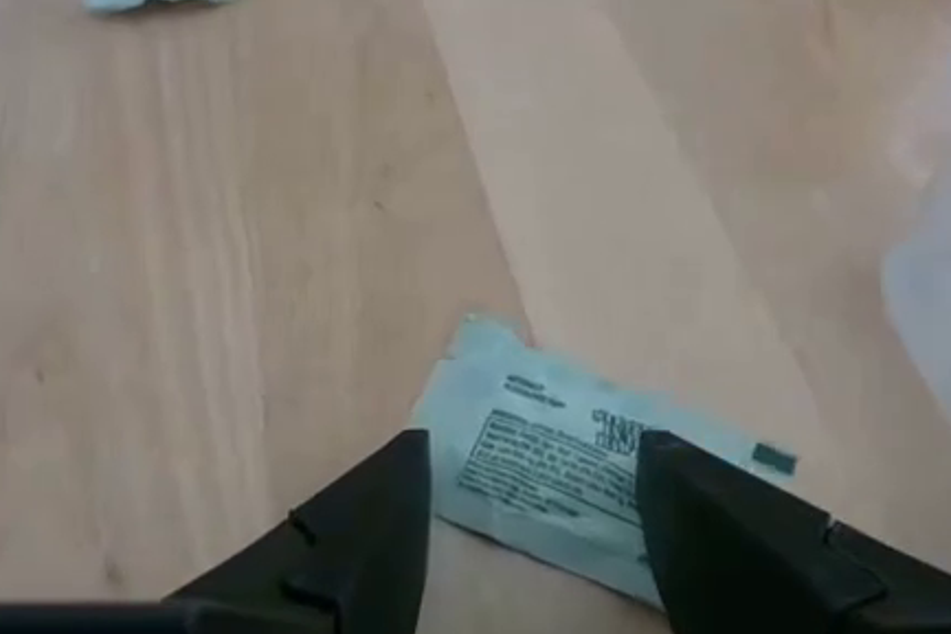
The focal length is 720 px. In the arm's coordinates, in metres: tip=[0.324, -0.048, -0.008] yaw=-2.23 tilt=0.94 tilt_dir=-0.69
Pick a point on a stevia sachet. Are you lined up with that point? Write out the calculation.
Stevia sachet: pixel (602, 466)
Going straight down, the gripper lands at: (523, 482)
Offset right in the picture ≈ 0.014 m
Offset up in the picture ≈ 0.003 m
Picture right, in the arm's axes = (cos(yaw), sin(yaw)) = (cos(-2.23), sin(-2.23)) = (-0.612, -0.790)
Picture up, in the arm's axes = (-sin(yaw), cos(yaw)) = (0.790, -0.612)
Move = offset right × picture right + offset up × picture up = 0.014 × (-0.612, -0.790) + 0.003 × (0.790, -0.612) = (-0.006, -0.013) m
New position = tip + move = (0.324, -0.048) + (-0.006, -0.013) = (0.318, -0.061) m
Distance to move = √((-0.006)² + (-0.013)²) = 0.014 m
Lined up (within 0.02 m)? 0.014 < 0.02, so yes
